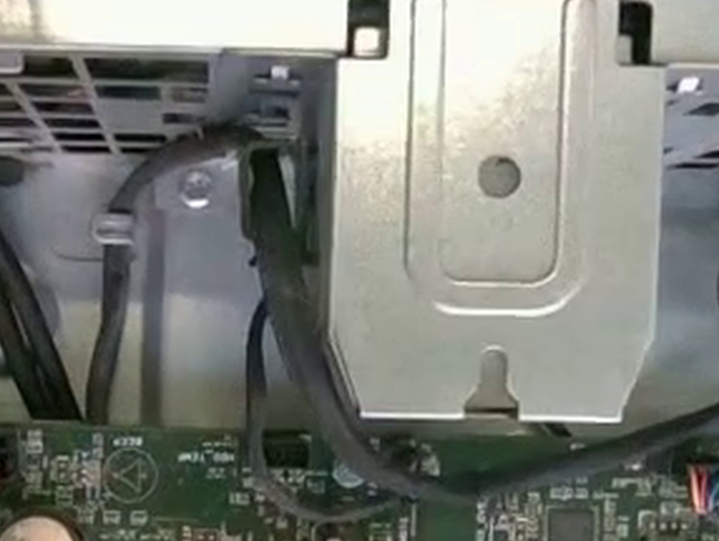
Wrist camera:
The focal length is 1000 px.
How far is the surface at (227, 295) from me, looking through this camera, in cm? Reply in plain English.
The depth of the surface at (227, 295) is 24.7 cm.

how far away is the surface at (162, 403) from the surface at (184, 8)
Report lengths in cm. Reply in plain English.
From the surface at (184, 8) to the surface at (162, 403) it is 11.8 cm.

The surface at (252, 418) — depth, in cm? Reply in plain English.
From the lens, the surface at (252, 418) is about 23.3 cm away.

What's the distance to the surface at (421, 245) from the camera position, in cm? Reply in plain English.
The z-distance from the camera to the surface at (421, 245) is 15.4 cm.

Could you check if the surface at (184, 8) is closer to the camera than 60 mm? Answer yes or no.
no

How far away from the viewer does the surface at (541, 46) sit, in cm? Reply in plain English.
The camera sees the surface at (541, 46) at a depth of 15.8 cm.

